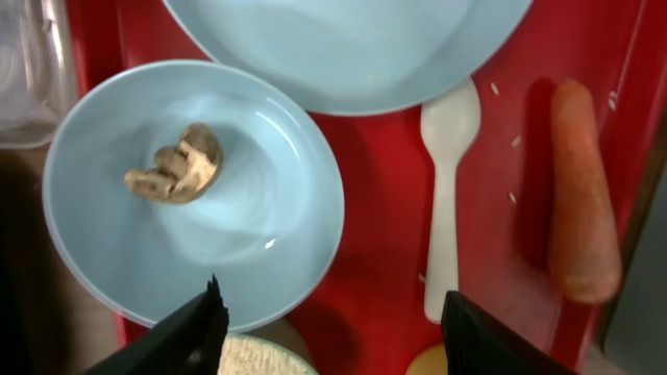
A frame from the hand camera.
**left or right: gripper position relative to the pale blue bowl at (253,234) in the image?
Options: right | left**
right

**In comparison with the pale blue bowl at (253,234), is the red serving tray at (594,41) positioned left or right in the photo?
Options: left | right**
right

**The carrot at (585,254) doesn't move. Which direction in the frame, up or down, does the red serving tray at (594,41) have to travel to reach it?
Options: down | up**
down

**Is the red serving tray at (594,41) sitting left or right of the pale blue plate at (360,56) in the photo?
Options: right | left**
right

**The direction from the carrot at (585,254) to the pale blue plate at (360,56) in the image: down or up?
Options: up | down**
up

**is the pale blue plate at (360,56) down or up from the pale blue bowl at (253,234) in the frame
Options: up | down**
up

